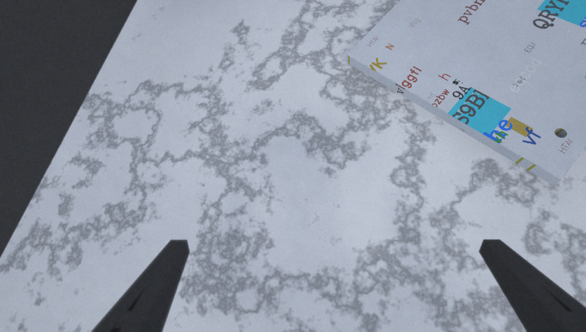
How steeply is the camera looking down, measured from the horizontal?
66 deg
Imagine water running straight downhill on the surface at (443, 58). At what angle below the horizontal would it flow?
0 deg
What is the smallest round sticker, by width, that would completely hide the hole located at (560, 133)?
0.2 inches
